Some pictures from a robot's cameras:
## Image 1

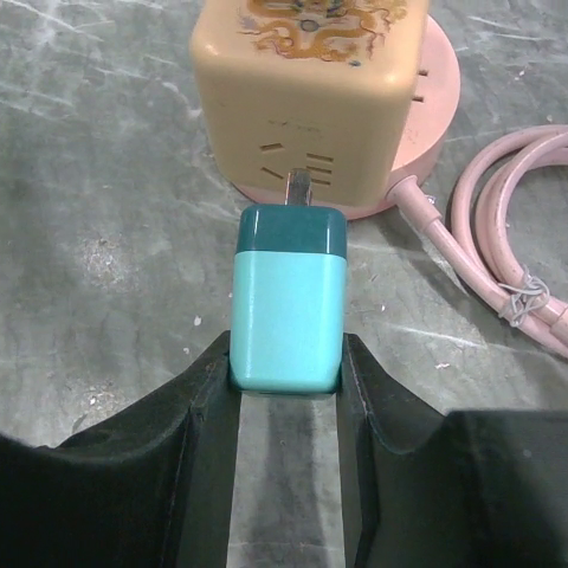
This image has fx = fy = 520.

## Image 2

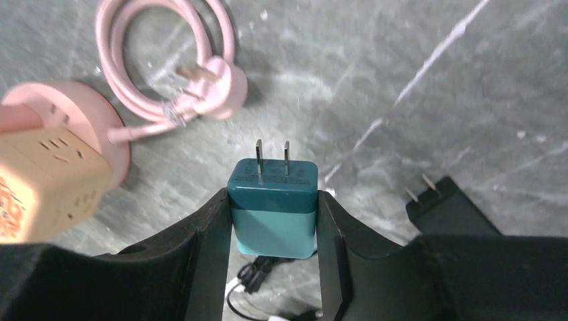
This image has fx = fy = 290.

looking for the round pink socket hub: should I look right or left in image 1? Right.
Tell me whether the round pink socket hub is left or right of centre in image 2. Left.
